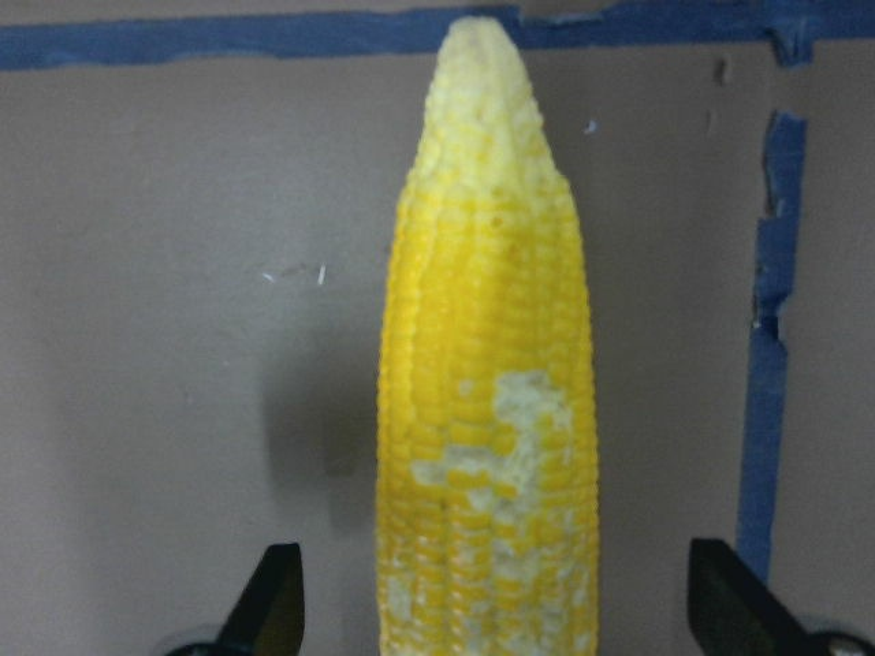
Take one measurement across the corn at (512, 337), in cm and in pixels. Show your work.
Physical size ≈ 4.3 cm
Endpoints: (380, 337), (591, 337)
Size in pixels = 591 − 380 = 211 px
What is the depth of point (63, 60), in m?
0.14
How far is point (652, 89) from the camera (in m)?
0.15
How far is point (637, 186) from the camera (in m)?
0.15
